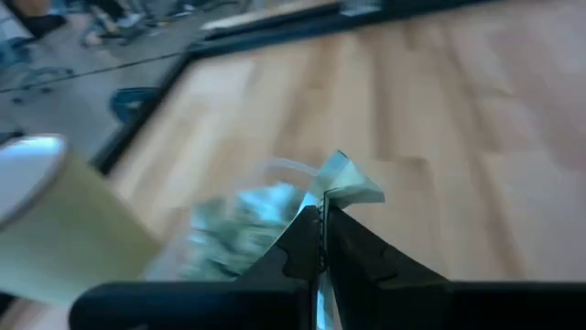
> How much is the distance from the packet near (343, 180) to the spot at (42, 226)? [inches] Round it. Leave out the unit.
7
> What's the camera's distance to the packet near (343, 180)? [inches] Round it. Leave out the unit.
4
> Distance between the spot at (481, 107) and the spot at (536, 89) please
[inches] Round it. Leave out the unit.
2
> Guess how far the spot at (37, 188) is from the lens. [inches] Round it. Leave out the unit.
6
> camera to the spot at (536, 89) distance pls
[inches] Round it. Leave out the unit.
10
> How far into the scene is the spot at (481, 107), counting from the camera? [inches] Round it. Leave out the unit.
11
